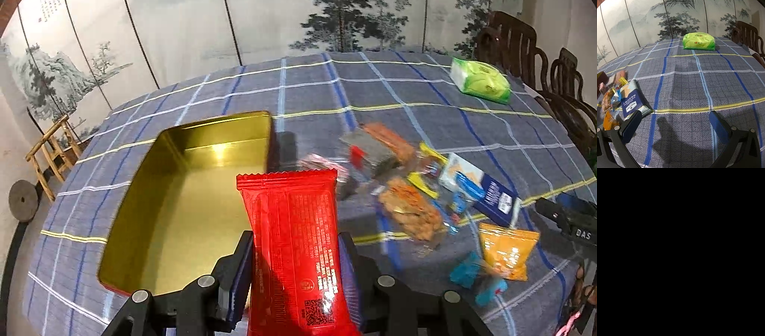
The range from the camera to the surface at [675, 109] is 13.9cm.
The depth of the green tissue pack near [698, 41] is 28.0cm.
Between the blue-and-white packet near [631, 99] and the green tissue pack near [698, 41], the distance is 30.3cm.
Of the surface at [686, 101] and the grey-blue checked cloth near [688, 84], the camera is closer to the surface at [686, 101].
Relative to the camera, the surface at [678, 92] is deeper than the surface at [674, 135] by 6.0cm.
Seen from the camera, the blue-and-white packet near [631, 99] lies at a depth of 14.6cm.
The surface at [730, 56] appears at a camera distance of 25.4cm.
